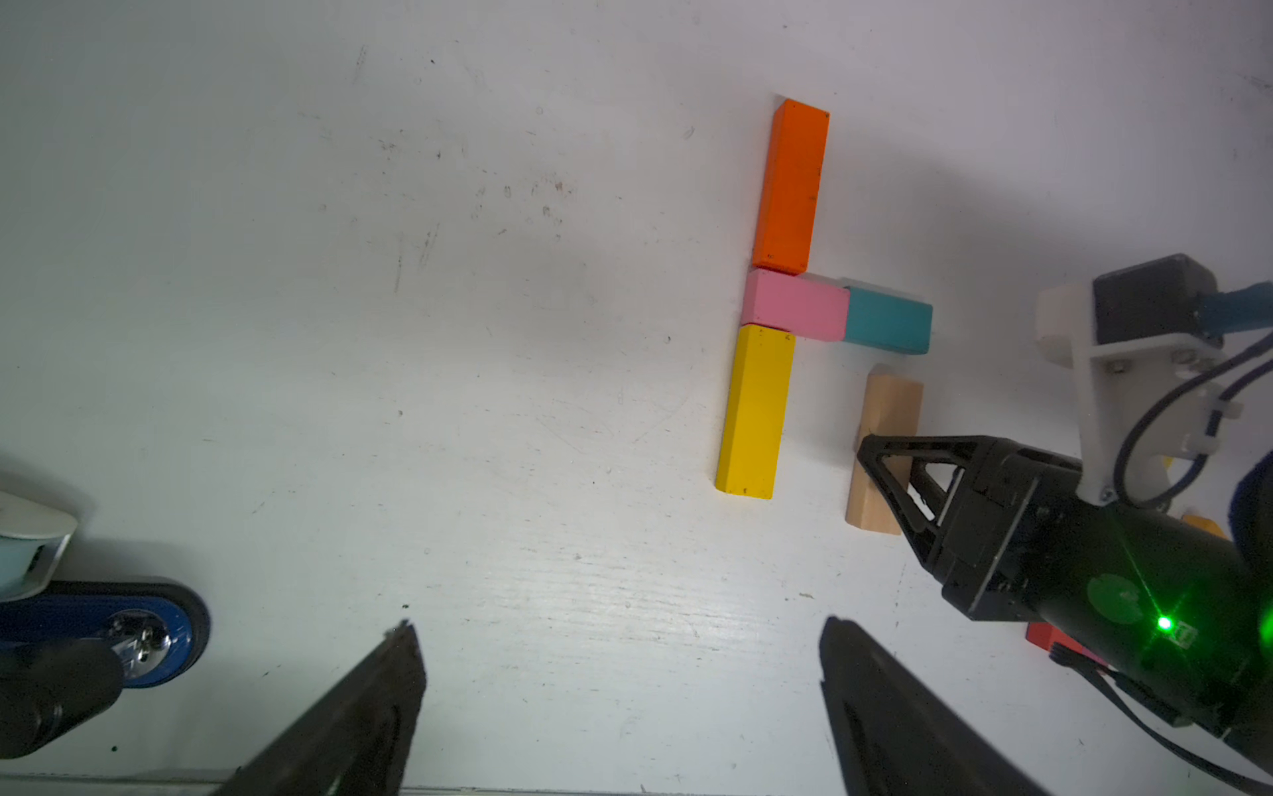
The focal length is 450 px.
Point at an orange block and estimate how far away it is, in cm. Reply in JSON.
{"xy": [797, 136], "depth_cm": 25.0}
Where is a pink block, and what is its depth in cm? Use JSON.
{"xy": [797, 305], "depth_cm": 25.1}
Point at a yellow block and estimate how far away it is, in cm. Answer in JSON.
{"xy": [766, 346], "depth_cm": 24.6}
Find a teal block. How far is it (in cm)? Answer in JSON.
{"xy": [890, 322], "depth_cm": 26.3}
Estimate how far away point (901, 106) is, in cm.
28.1
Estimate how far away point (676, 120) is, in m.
0.250
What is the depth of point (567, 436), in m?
0.239
